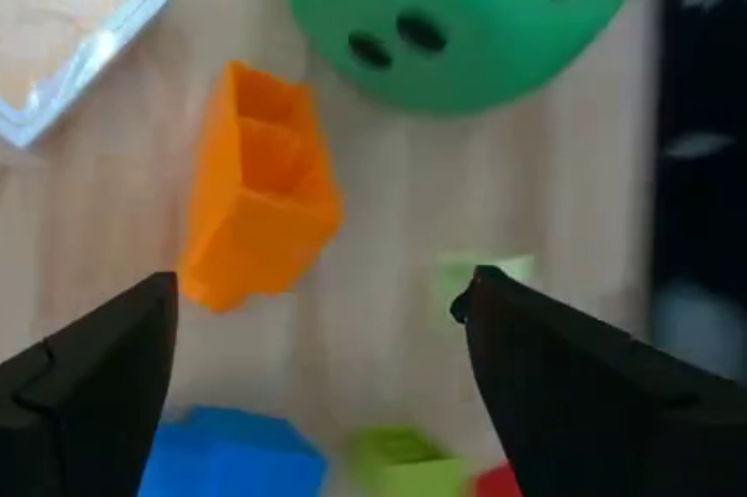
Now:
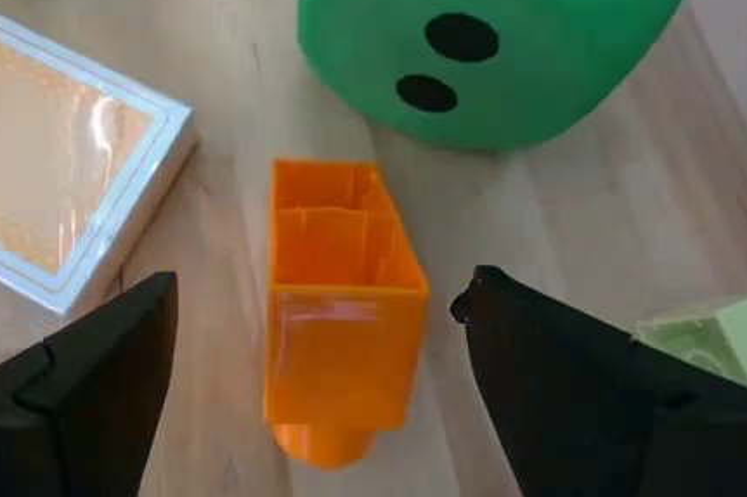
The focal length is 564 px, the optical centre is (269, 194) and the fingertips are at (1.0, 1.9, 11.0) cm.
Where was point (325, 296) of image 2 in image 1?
[269, 205]
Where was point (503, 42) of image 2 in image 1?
[449, 47]
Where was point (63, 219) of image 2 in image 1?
[34, 59]
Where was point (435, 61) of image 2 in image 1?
[391, 35]
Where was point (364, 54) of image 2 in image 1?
[338, 4]
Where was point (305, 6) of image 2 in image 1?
out of view
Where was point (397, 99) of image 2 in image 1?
[346, 45]
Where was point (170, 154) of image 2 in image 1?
[144, 28]
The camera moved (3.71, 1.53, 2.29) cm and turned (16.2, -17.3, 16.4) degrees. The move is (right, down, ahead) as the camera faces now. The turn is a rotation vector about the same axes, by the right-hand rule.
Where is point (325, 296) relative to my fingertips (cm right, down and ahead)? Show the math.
Match in image 1: (269, 205)
Lens distortion: small
Corrected for the turn = (269, 205) rotated by (-16.2, 17.3, -16.4) degrees = (476, 347)
Parallax in x = 476 - 325 = 151 px
Pixels from centre = 476 - 269 = 207 px
Depth = (focal length × move right - pixels from centre × move ahead) / parallax = (564 × 3.71 - 207 × 2.29) / 151 = (2092.44 - 474.03) / 151 = 1618.41 / 151 = 10.7 cm
Right of the camera = (x - centre x) × depth / focal length = (325 - 269) × 10.7 / 564 = 1.1 cm
Down from the camera = (y - centre y) × depth / focal length = (296 - 194) × 10.7 / 564 = 1.9 cm
Offset = (right, down, depth) - fingertips = (1.1, 1.9, 10.7) - (1.0, 1.9, 11.0) = (0.1, 0.0, -0.3) cm
Between the fingers? yes
